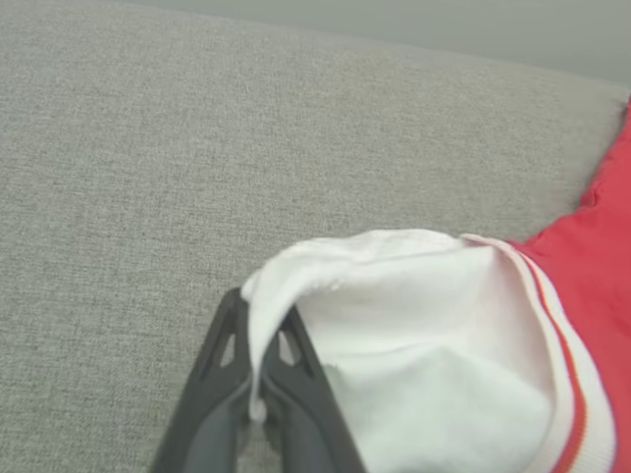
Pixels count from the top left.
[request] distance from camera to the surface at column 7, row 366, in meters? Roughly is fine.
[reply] ~0.15m.
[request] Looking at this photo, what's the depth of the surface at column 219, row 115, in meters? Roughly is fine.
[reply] ~0.26m.
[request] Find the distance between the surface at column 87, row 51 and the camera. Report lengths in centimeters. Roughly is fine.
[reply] ~29cm.
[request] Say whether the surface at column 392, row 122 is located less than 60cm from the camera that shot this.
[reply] Yes.
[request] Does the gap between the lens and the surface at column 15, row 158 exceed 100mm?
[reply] Yes.
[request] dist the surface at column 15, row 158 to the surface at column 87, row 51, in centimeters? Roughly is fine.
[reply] ~11cm.
